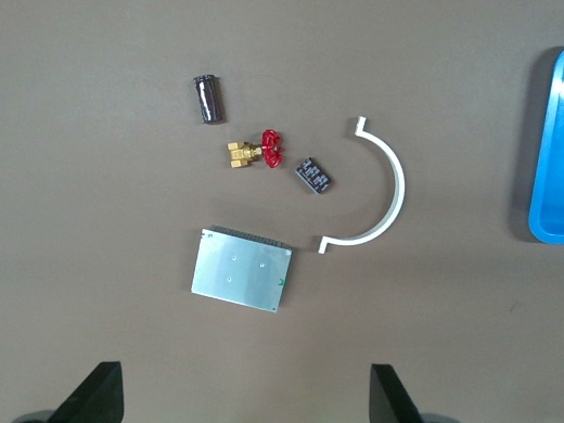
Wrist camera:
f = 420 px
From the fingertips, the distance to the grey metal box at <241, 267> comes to 44.2 cm.
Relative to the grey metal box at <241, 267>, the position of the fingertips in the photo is lower.
